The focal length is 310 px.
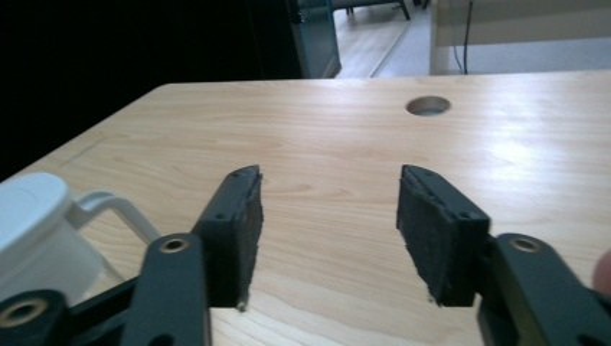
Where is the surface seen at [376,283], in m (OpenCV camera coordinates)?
(0.047, 0.073, 0.206)

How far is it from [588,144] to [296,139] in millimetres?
274

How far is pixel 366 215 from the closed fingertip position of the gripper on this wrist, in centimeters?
15.0

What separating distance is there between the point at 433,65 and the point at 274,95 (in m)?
1.174

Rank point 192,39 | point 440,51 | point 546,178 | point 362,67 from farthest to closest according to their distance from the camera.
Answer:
point 362,67
point 440,51
point 192,39
point 546,178

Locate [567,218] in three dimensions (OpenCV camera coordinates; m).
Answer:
(0.180, 0.031, 0.213)

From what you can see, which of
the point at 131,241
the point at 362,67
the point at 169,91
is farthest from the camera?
the point at 362,67

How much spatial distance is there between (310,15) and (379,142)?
1.505m

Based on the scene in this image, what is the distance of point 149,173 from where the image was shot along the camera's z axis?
1.249 feet

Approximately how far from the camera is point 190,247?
6.5 centimetres

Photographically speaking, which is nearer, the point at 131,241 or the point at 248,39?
the point at 131,241

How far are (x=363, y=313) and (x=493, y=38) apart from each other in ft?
4.502

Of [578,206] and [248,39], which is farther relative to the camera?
[248,39]

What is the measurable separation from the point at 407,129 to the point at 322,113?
0.386ft

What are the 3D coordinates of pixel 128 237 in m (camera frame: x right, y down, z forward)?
(-0.167, 0.061, 0.295)

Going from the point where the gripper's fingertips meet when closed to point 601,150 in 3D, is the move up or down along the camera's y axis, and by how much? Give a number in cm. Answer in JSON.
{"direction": "up", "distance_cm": 2.5}

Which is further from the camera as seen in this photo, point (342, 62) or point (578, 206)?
point (342, 62)

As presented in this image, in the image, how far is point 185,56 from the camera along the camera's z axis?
1.242m

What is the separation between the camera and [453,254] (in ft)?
0.233

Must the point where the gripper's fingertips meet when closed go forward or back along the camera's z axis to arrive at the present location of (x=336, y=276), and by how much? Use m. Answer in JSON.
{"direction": "forward", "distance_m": 0.104}

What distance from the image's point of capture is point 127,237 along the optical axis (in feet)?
0.969

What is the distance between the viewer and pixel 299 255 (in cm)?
23.7

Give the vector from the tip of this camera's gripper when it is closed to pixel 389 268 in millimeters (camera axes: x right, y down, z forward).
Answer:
(49, 59, 100)

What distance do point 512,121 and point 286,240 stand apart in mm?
252

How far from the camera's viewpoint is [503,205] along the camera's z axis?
0.764ft

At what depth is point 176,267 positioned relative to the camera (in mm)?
60

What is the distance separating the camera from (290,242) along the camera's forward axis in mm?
248
